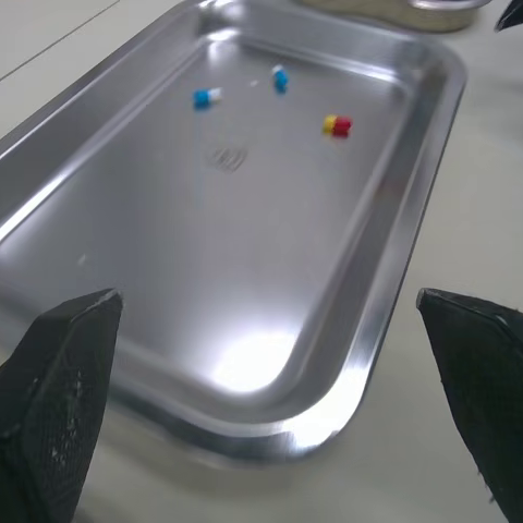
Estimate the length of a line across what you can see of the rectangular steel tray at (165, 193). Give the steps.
Physical size ≈ 20.2 cm
Edge pixels: (1, 139), (403, 273)
Apparent size = sqrt((403 - 1)^2 + (273 - 139)^2) = 424 px
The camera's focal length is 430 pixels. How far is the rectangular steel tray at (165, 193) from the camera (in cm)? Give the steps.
Distance from the camera = focal length * physical size / apparent size = 430 * 20.2 / 424 = 20.5 cm
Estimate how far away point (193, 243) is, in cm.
20.9
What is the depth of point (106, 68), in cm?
25.5
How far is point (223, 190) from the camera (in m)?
0.231
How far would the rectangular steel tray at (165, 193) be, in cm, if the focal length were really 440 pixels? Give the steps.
Distance from the camera = focal length * physical size / apparent size = 440 * 20.2 / 424 = 21.0 cm
